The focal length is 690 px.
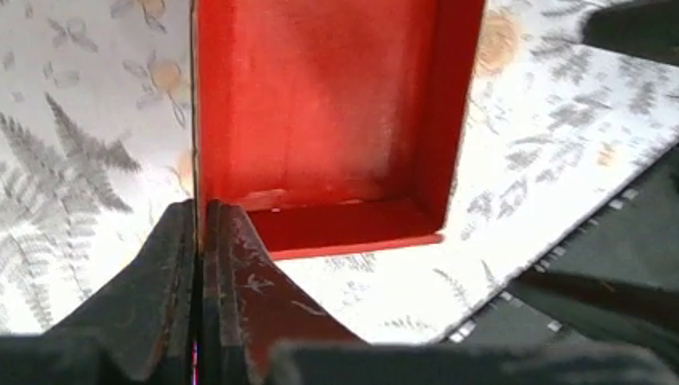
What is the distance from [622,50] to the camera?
0.239 m

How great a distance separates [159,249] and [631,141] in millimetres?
341

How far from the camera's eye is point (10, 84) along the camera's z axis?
25.4 cm

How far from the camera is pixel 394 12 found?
0.770 feet

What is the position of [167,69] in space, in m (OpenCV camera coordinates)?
(-0.072, -0.051, 0.279)

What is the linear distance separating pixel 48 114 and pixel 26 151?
18 millimetres

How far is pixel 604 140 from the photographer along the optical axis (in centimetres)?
38.7

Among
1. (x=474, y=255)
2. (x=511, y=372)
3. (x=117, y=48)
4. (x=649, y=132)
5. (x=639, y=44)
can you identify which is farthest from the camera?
(x=649, y=132)

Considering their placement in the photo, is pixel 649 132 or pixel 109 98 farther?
pixel 649 132

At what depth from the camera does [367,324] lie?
359 mm

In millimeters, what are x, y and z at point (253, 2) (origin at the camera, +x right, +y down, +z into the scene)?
(-28, -62, 219)

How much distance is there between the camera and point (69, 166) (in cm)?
27.3

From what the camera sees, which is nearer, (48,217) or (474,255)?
(48,217)

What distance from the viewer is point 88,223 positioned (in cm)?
28.4

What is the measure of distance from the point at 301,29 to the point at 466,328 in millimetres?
215

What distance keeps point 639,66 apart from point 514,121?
78 millimetres

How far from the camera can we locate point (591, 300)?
18.7 centimetres

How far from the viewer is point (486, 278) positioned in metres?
0.380

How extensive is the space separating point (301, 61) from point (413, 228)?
7.3 centimetres

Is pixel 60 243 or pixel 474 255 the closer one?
pixel 60 243

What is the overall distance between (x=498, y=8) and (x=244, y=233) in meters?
0.254

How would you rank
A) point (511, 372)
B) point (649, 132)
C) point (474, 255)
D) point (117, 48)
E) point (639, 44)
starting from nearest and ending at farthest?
point (511, 372) < point (639, 44) < point (117, 48) < point (474, 255) < point (649, 132)

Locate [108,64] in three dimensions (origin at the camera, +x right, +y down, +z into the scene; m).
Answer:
(-0.095, -0.052, 0.268)
